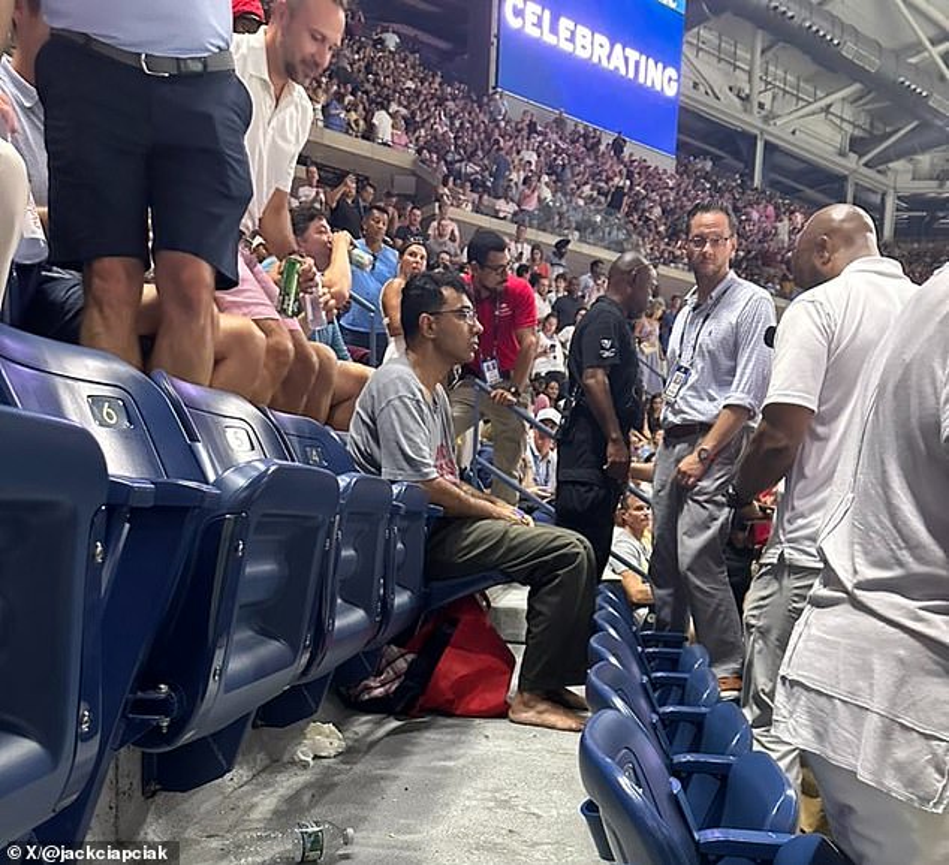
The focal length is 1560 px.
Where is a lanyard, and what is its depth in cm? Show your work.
Location: (699, 329)
Edges: (678, 362), (729, 283)
Size in the image = sqrt((729 - 678)**2 + (362 - 283)**2) = 94 px
Real size ~ 29.0 cm
Depth = focal length * real size / size in the image = 1560 * 29.0 / 94 = 481.3 cm
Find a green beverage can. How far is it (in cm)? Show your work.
Location: (289, 288)
Edges: (286, 318), (292, 256)
Size in the image = sqrt((292 - 286)**2 + (318 - 256)**2) = 62 px
Real size ~ 17.5 cm
Depth = focal length * real size / size in the image = 1560 * 17.5 / 62 = 440.3 cm
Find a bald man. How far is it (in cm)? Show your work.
Location: (810, 430)
Edges: (756, 744), (855, 210)
Size in the image = sqrt((855 - 756)**2 + (744 - 210)**2) = 543 px
Real size ~ 131.4 cm
Depth = focal length * real size / size in the image = 1560 * 131.4 / 543 = 377.5 cm
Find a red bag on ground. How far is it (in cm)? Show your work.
Location: (466, 663)
Edges: (458, 599), (473, 717)
Size in the image = sqrt((473 - 458)**2 + (717 - 599)**2) = 119 px
Real size ~ 33.9 cm
Depth = focal length * real size / size in the image = 1560 * 33.9 / 119 = 444.4 cm
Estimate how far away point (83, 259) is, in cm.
345.3
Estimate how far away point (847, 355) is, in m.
3.751
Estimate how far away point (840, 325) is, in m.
3.762
